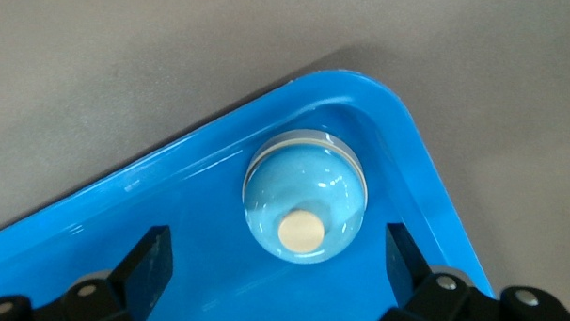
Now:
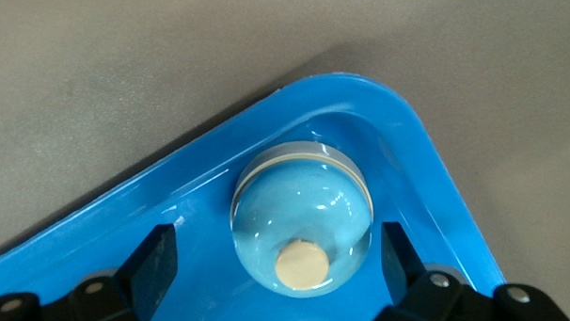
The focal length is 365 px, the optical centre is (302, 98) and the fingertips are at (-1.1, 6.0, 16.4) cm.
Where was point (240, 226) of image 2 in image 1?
[250, 197]
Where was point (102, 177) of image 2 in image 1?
[135, 148]
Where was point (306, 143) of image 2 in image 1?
[312, 131]
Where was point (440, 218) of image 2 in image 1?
[424, 204]
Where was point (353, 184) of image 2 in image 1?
[351, 169]
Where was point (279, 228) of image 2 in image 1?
[284, 200]
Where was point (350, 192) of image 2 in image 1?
[348, 176]
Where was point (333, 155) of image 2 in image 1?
[335, 143]
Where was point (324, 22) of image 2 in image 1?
[334, 27]
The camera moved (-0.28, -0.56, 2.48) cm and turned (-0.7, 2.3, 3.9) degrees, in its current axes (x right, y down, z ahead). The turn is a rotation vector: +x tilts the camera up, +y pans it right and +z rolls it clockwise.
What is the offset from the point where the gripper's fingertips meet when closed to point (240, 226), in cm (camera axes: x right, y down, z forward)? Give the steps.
In image 1: (250, 197)
Lens distortion: small
Corrected for the turn = (250, 197) rotated by (0.7, -2.3, -3.9) degrees = (242, 197)
Parallax in y = 197 − 226 = -29 px
Pixels from centre = 197 − 98 = 99 px
Depth = (focal length × move down − pixels from centre × move ahead) / parallax = (365 × (-0.56) − 99 × 2.48) / (-29) = (-204.4 − 245.52) / (-29) = -449.92 / (-29) = 15.5 cm
Right of the camera = (x − centre x) × depth / focal length = (240 − 302) × 15.5 / 365 = -2.6 cm
Down from the camera = (y − centre y) × depth / focal length = (226 − 98) × 15.5 / 365 = 5.4 cm
From the fingertips = (right, down, depth) − fingertips = (-2.6, 5.4, 15.5) − (-1.1, 6.0, 16.4) = (-1.5, -0.6, -0.9) cm
Between the fingers? yes
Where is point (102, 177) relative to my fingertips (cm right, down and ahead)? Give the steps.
In image 1: (135, 148)
Lens distortion: small
Corrected for the turn = (135, 148) rotated by (0.7, -2.3, -3.9) degrees = (121, 156)
Parallax in y = 156 − 177 = -21 px
Pixels from centre = 156 − 98 = 58 px
Depth = (focal length × move down − pixels from centre × move ahead) / parallax = (365 × (-0.56) − 58 × 2.48) / (-21) = (-204.4 − 143.84) / (-21) = -348.24 / (-21) = 16.6 cm
Right of the camera = (x − centre x) × depth / focal length = (102 − 302) × 16.6 / 365 = -9.1 cm
Down from the camera = (y − centre y) × depth / focal length = (177 − 98) × 16.6 / 365 = 3.6 cm
From the fingertips = (right, down, depth) − fingertips = (-9.1, 3.6, 16.6) − (-1.1, 6.0, 16.4) = (-8.0, -2.4, 0.2) cm
Between the fingers? no
